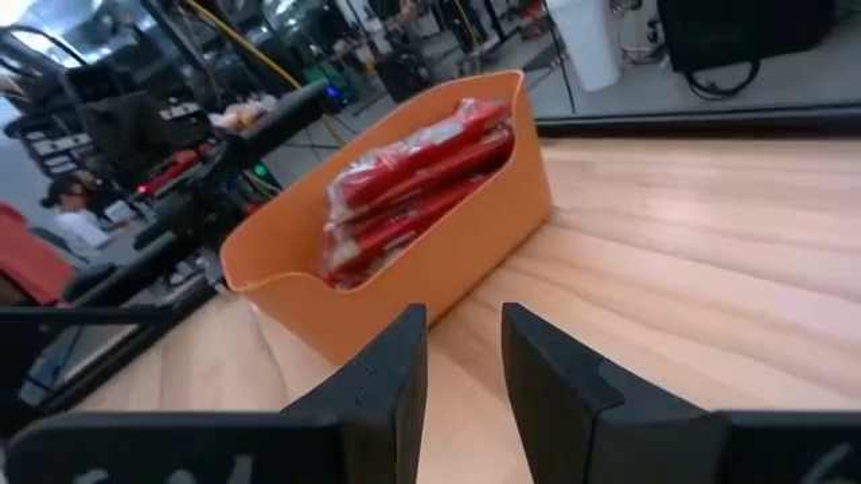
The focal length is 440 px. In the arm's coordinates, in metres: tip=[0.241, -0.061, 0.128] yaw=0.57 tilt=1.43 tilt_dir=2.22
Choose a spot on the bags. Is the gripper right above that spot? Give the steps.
Bags: pixel (419, 190)
Where the gripper would land: below the image
Gap right in the image ~ -0.049 m
Gap up in the image ~ 0.237 m
Image right, in the arm's axes = (cos(yaw), sin(yaw)) = (cos(0.57), sin(0.57)) = (0.842, 0.540)
Image up, in the arm's axes = (-sin(yaw), cos(yaw)) = (-0.540, 0.842)
Move = gap right * image right + gap up * image up = -0.049 * (0.842, 0.540) + 0.237 * (-0.540, 0.842) = (-0.169, 0.173) m
New position = tip + move = (0.241, -0.061) + (-0.169, 0.173) = (0.072, 0.112) m
Distance to move = sqrt((-0.169)**2 + 0.173**2) = 0.242 m
Lined up (within 0.02 m)? 0.242 >= 0.02, so no
